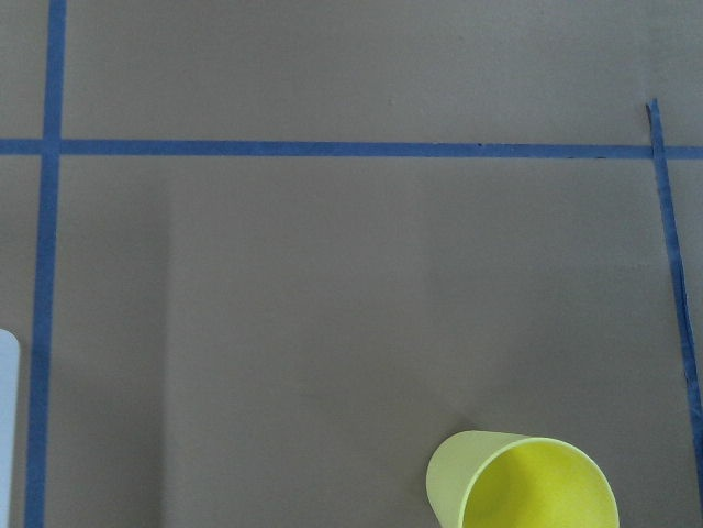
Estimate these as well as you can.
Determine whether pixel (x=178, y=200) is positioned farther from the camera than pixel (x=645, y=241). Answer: No
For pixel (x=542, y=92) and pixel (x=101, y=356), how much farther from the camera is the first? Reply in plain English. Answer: The depth gap between pixel (x=101, y=356) and the farther pixel (x=542, y=92) is 70 mm.
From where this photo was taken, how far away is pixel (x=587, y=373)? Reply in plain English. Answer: From the look of it, pixel (x=587, y=373) is 329 mm from the camera.
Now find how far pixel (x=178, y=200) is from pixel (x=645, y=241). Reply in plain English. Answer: Straight-line distance, pixel (x=645, y=241) to pixel (x=178, y=200): 309 mm.
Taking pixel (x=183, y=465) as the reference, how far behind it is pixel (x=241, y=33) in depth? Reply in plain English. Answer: The depth of pixel (x=241, y=33) exceeds that of pixel (x=183, y=465) by 44 mm.
